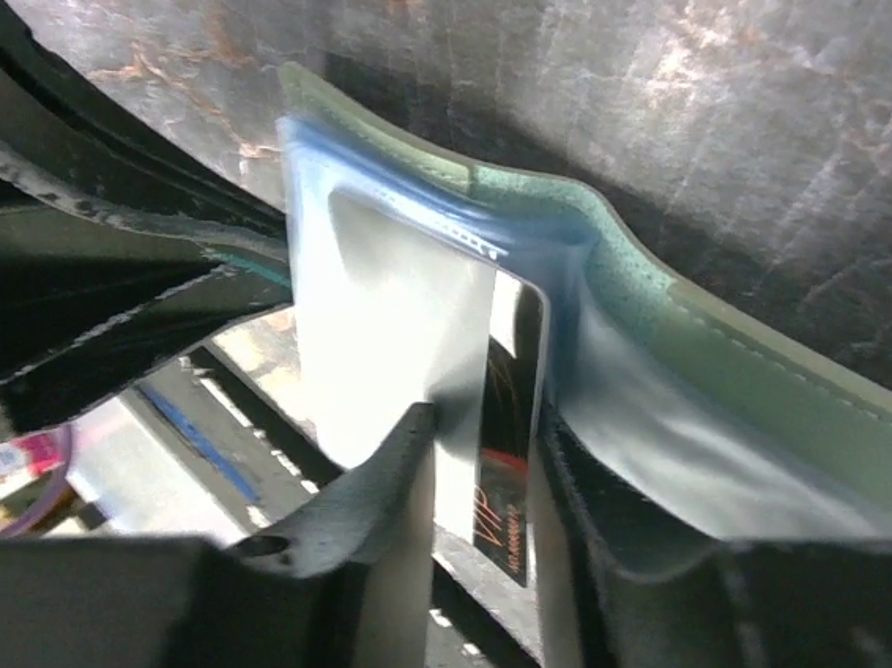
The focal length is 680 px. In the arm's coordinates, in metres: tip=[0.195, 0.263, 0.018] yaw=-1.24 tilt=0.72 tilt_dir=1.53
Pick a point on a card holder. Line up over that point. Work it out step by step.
Card holder: at (802, 429)
Going straight down, the gripper lands at: (484, 414)
Gap right in the picture ≈ 0.060 m
Gap up in the picture ≈ 0.026 m (as if seen from straight overhead; perspective puts the point's pixel below the landing spot)
Picture right, in the arm's axes = (cos(yaw), sin(yaw)) = (cos(-1.24), sin(-1.24)) = (0.325, -0.946)
Picture up, in the arm's axes = (-sin(yaw), cos(yaw)) = (0.946, 0.325)
Move = gap right * picture right + gap up * picture up = 0.060 * (0.325, -0.946) + 0.026 * (0.946, 0.325) = (0.044, -0.048) m
Target = tip + move = (0.195, 0.263) + (0.044, -0.048) = (0.239, 0.215) m
Length of the move = sqrt(0.044^2 + (-0.048)^2) = 0.065 m
Lined up before moving (within 0.02 m)? 0.065 >= 0.02, so no
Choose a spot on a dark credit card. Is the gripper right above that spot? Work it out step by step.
Dark credit card: at (514, 413)
Going straight down, the gripper lands at: (484, 414)
Gap right in the picture ≈ 0.011 m
Gap up in the picture ≈ 0.009 m
Picture right, in the arm's axes = (cos(yaw), sin(yaw)) = (cos(-1.24), sin(-1.24)) = (0.325, -0.946)
Picture up, in the arm's axes = (-sin(yaw), cos(yaw)) = (0.946, 0.325)
Move = gap right * picture right + gap up * picture up = 0.011 * (0.325, -0.946) + 0.009 * (0.946, 0.325) = (0.012, -0.007) m
Target = tip + move = (0.195, 0.263) + (0.012, -0.007) = (0.207, 0.256) m
Length of the move = sqrt(0.012^2 + (-0.007)^2) = 0.014 m
Lined up (within 0.02 m)? 0.014 < 0.02, so yes
